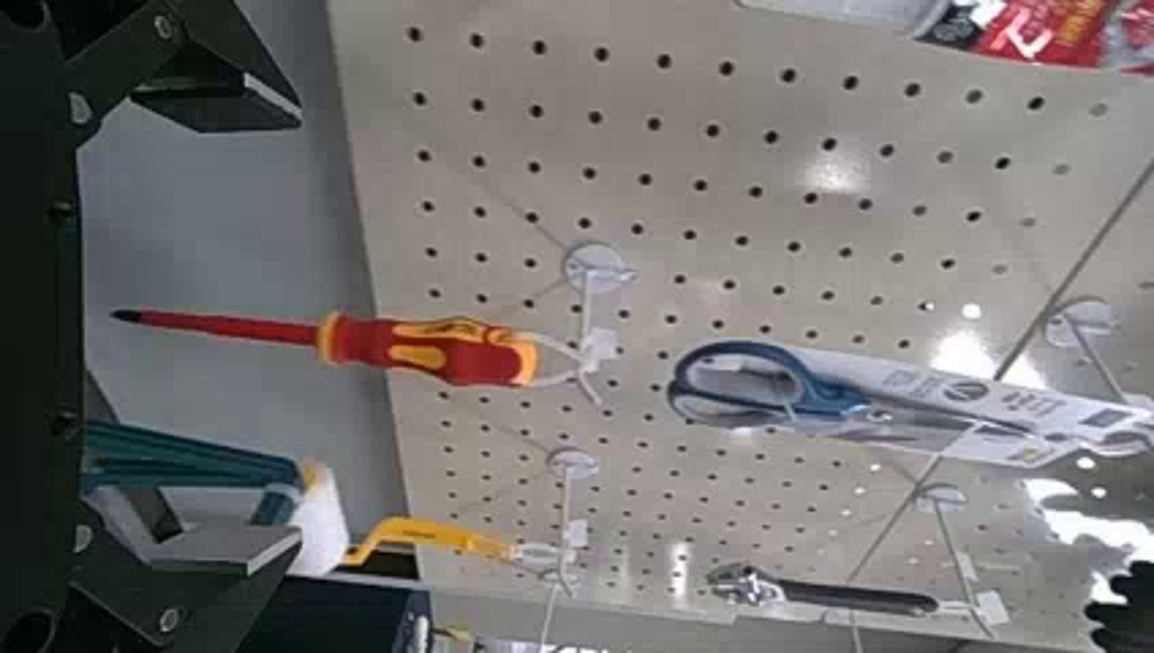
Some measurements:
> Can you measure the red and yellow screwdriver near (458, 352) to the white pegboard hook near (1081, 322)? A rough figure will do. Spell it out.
thirty-five centimetres
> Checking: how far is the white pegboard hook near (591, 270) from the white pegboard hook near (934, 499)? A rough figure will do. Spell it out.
thirty-three centimetres
